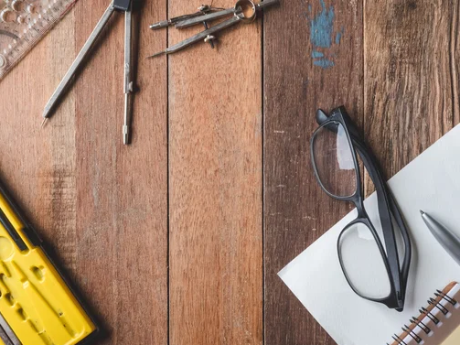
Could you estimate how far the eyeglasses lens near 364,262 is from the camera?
That's 52.4 centimeters.

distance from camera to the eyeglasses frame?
Roughly 51.7 centimeters from the viewpoint.

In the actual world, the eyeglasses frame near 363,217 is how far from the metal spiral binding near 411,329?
Approximately 7.9 centimeters.

